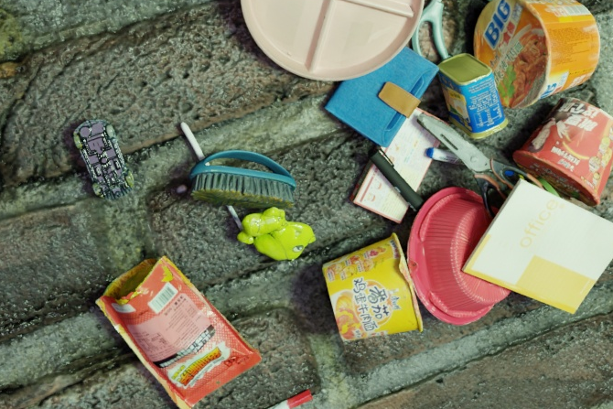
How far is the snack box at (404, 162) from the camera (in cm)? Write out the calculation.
Opposite edges: (429, 113), (377, 215)
Physical size across the line of sight ≈ 15.8 cm
Size in the image = sqrt((429 - 377)^2 + (215 - 113)^2) = 114 px
Focal length ≈ 840 px
Depth = focal length * physical size / size in the image = 840 * 15.8 / 114 = 116.4 cm
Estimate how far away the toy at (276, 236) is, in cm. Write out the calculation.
Opposite edges: (245, 216), (304, 249)
Physical size across the line of sight ≈ 9.1 cm
Size in the image = sqrt((304 - 245)^2 + (249 - 216)^2) = 68 px
Depth = focal length * physical size / size in the image = 840 * 9.1 / 68 = 112.4 cm
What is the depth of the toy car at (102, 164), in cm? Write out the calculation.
Opposite edges: (88, 119), (119, 197)
Physical size across the line of sight ≈ 10.5 cm
Size in the image = sqrt((119 - 88)^2 + (197 - 119)^2) = 84 px
Depth = focal length * physical size / size in the image = 840 * 10.5 / 84 = 105.0 cm
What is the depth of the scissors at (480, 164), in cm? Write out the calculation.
Opposite edges: (414, 111), (546, 191)
Physical size across the line of sight ≈ 20.6 cm
Size in the image = sqrt((546 - 414)^2 + (191 - 111)^2) = 154 px
Depth = focal length * physical size / size in the image = 840 * 20.6 / 154 = 112.4 cm
